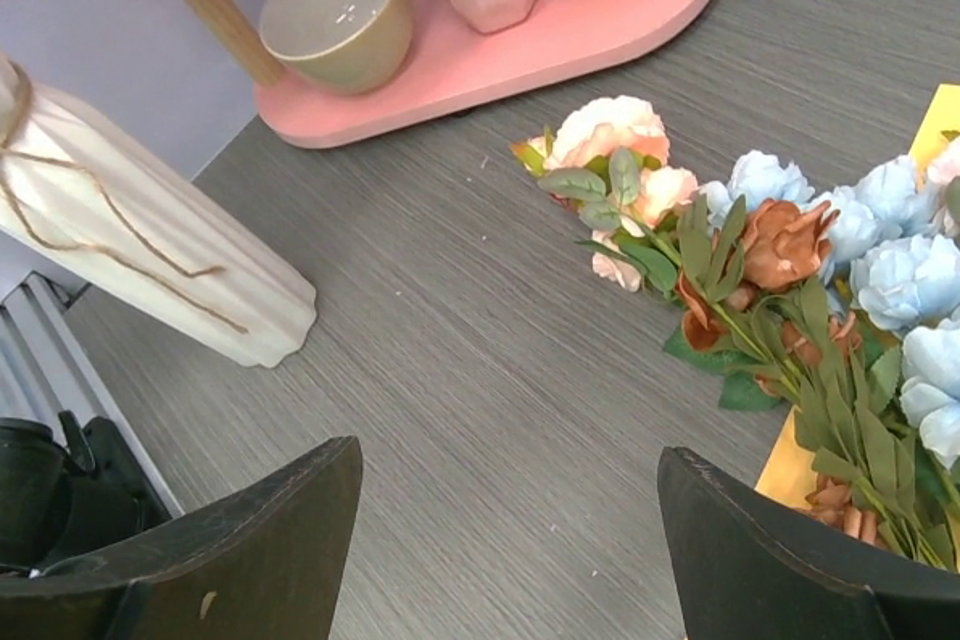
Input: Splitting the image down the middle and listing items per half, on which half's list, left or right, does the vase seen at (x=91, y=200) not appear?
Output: right
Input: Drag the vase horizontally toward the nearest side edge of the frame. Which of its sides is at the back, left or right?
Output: right
